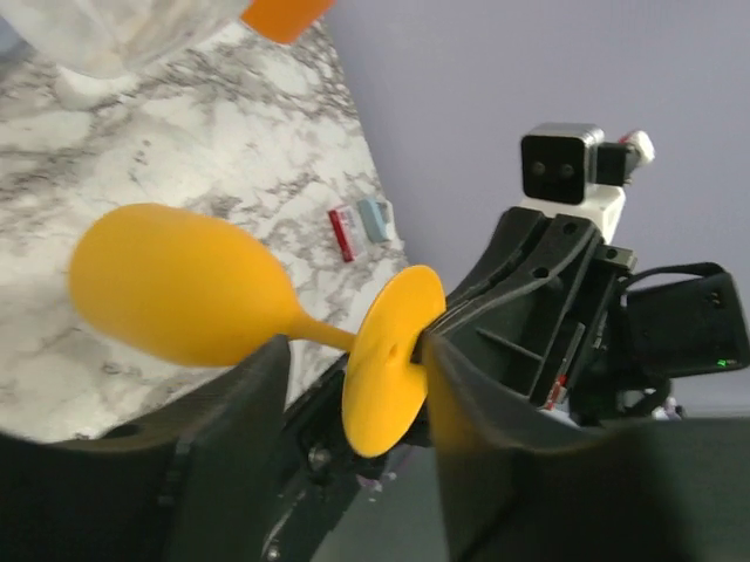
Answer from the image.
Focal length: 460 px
What's the depth of the orange cup seen at [279, 20] in this frame? [cm]
roughly 23.5cm
In this wrist-cam shot, is the orange cup seen at [279, 20] right of the fingers?
no
